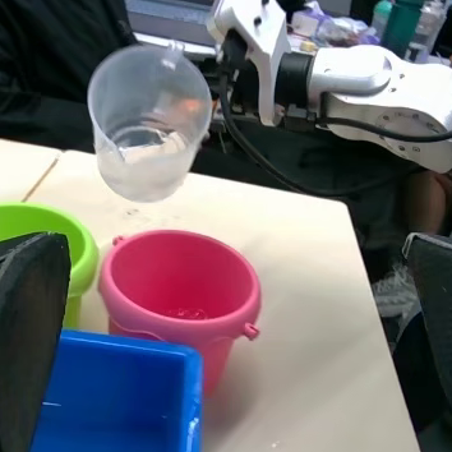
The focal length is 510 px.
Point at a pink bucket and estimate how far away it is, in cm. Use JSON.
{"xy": [176, 287], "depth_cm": 39.7}
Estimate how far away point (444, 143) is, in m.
0.36
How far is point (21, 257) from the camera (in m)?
0.08
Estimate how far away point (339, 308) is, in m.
0.48
